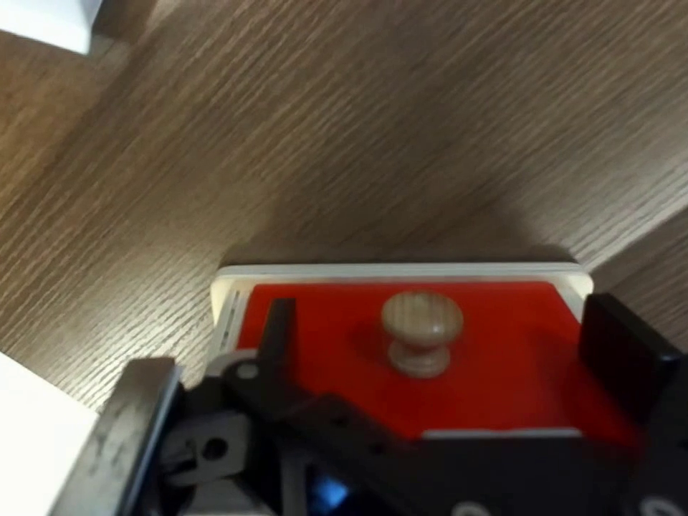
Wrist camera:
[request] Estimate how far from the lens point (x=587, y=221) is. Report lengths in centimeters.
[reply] about 20.3 cm
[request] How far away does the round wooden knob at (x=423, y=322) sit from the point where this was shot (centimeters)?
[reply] about 15.2 cm
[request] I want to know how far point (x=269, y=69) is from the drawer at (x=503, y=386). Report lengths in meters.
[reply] about 0.127 m
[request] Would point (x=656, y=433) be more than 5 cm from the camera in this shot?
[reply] yes
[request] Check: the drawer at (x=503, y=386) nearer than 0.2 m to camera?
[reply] yes
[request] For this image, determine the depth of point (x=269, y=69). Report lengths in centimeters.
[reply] about 18.0 cm
